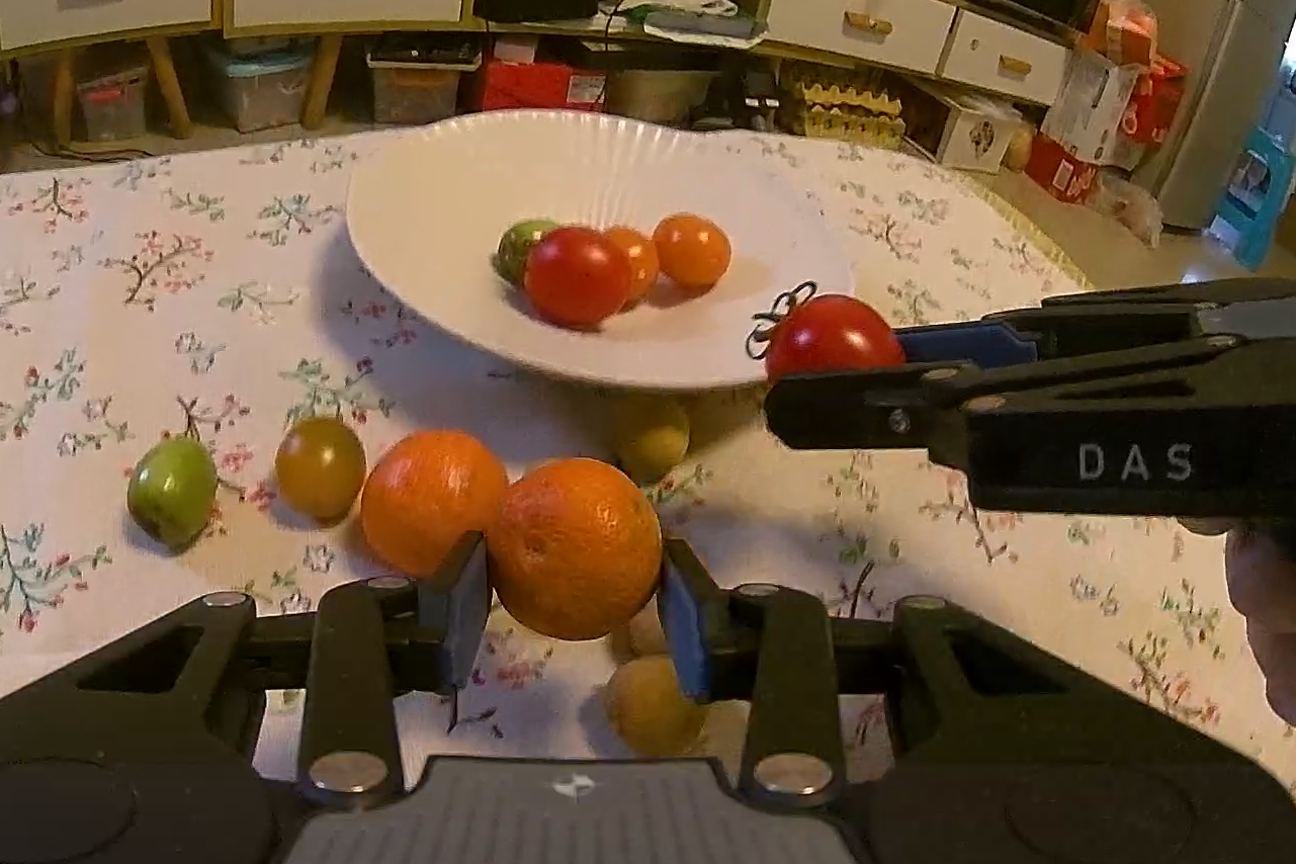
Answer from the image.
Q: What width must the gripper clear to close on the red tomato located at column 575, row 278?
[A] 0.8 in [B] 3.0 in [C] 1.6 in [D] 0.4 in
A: [C] 1.6 in
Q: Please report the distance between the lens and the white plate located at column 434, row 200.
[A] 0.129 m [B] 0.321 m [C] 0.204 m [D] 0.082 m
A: [B] 0.321 m
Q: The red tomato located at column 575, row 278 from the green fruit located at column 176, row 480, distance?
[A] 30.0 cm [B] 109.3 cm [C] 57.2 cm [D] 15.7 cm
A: [D] 15.7 cm
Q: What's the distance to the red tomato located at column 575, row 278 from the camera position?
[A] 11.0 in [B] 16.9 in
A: [A] 11.0 in
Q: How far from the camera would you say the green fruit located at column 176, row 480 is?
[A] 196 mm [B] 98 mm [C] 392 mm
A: [A] 196 mm
